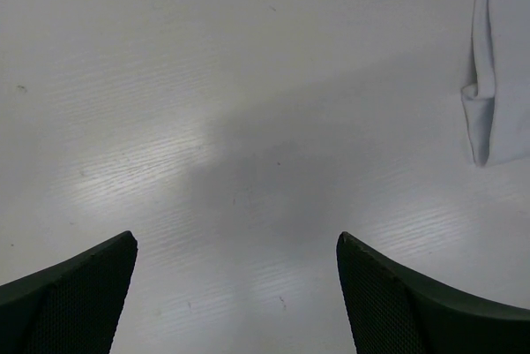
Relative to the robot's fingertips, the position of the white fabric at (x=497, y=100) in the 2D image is higher.
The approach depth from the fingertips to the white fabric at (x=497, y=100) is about 17.8 cm.
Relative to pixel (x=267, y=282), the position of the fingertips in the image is higher.
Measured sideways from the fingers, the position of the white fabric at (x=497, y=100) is 22.4 cm to the right.
